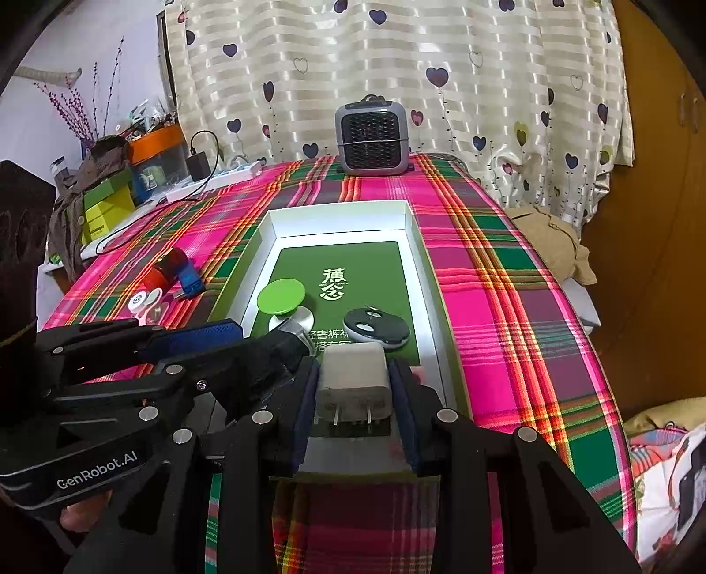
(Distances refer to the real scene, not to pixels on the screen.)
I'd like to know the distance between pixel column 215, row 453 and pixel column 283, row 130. 79.1 centimeters
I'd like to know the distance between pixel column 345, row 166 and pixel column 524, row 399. 42.6 centimeters
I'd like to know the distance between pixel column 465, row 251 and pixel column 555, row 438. 18.3 centimeters
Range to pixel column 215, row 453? 6.4 centimeters
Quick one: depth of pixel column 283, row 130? 64.5 centimeters
